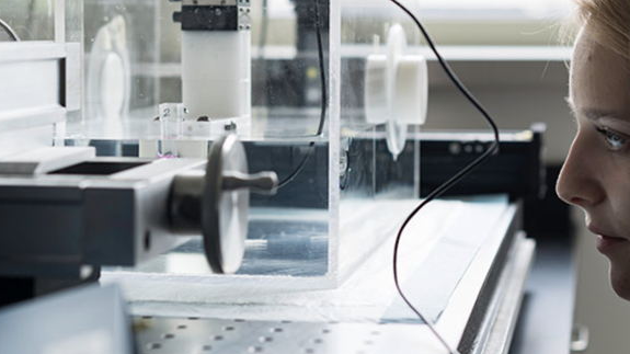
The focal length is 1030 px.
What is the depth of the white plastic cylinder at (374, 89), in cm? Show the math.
Edge pixels: (374, 54), (376, 124)
Physical size ≈ 8.0 cm
Size in the image = sqrt((376 - 374)^2 + (124 - 54)^2) = 70 px
Depth = focal length * physical size / size in the image = 1030 * 8.0 / 70 = 117.7 cm
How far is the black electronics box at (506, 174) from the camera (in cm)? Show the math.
Edge pixels: (419, 166), (561, 166)
Physical size ≈ 21.6 cm
Size in the image = 561 - 419 = 142 px
Depth = focal length * physical size / size in the image = 1030 * 21.6 / 142 = 156.7 cm
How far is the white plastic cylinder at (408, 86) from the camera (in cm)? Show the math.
Edge pixels: (413, 55), (409, 125)
Physical size ≈ 8.7 cm
Size in the image = sqrt((413 - 409)^2 + (125 - 55)^2) = 70 px
Depth = focal length * physical size / size in the image = 1030 * 8.7 / 70 = 128.0 cm
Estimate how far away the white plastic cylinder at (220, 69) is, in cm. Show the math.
Edge pixels: (215, 31), (215, 119)
Physical size ≈ 8.1 cm
Size in the image = 119 - 31 = 88 px
Depth = focal length * physical size / size in the image = 1030 * 8.1 / 88 = 94.8 cm
